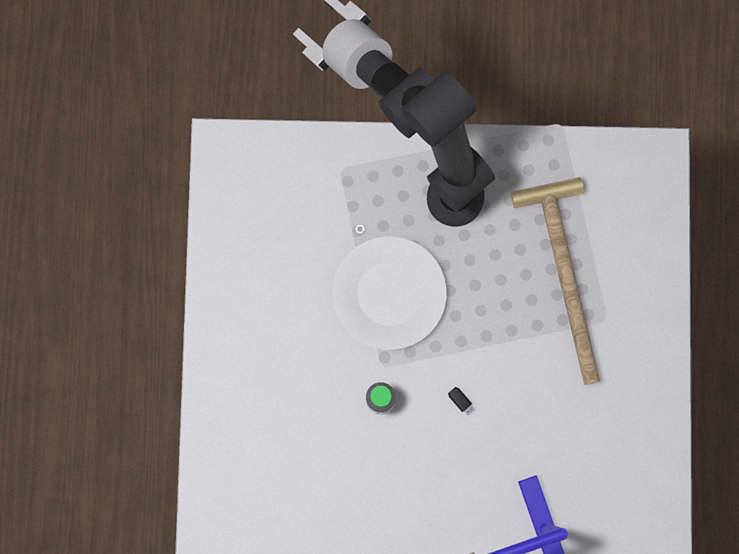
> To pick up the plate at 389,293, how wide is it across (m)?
0.17
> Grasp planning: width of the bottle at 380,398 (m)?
0.04
